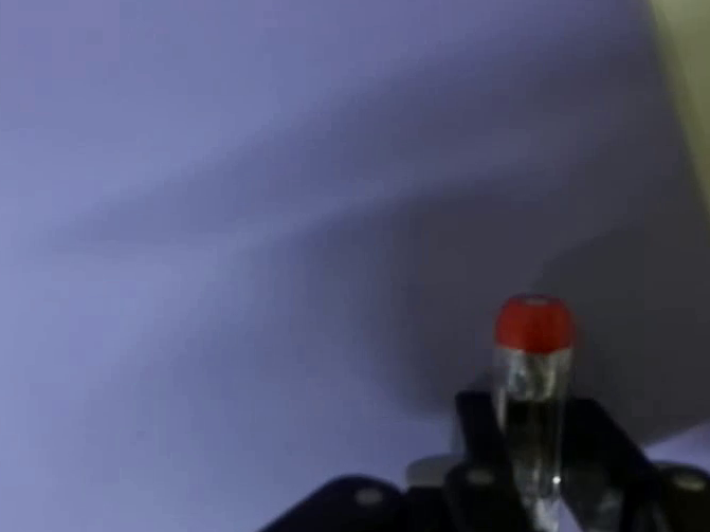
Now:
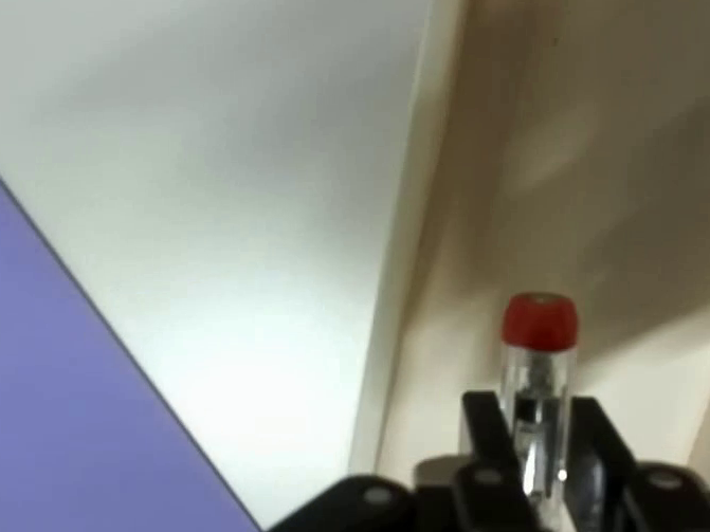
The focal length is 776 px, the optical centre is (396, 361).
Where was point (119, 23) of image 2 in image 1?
out of view
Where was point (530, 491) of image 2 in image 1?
moved
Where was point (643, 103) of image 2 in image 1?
out of view
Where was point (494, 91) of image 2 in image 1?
out of view
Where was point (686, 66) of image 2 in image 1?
out of view
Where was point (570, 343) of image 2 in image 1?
moved
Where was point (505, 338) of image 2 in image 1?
moved
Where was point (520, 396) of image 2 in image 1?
moved
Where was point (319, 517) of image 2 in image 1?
on the gripper
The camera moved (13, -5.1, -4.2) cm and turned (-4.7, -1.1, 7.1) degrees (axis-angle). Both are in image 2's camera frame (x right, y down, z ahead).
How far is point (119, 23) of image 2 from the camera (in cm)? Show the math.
Same point in image 1: out of view, so can't triangulate
Estimated depth ~ 17.1 cm
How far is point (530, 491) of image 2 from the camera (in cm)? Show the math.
Same point in image 1: it moved, so can't triangulate
Estimated depth ~ 15.9 cm
